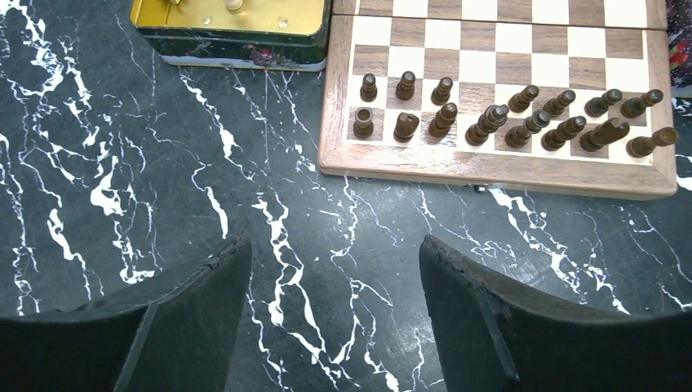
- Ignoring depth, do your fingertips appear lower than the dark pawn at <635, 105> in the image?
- Yes.
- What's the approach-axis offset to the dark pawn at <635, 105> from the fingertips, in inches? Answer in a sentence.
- Ignoring sideways offset, the dark pawn at <635, 105> is ahead of the fingertips along the gripper's pointing direction by 6.0 in.
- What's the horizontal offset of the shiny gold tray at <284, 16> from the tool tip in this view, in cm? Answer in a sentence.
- The arm's lateral step to align the jaws with the shiny gold tray at <284, 16> is 5.2 cm left.
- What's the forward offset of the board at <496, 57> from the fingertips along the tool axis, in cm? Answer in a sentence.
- Projected onto the approach axis, the distance from the fingertips to the board at <496, 57> comes to 20.7 cm.
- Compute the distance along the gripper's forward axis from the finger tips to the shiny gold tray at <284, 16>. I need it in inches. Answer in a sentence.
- The fingertips would draw even with the shiny gold tray at <284, 16> after a forward move of 11.0 in.
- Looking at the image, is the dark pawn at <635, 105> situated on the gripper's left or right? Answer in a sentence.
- Horizontally, the dark pawn at <635, 105> is offset from the gripper to the right.
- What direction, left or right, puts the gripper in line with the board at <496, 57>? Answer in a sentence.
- To bring the tool in line with the board at <496, 57>, nudge it right.
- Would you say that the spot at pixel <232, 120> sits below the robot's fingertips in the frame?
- No.
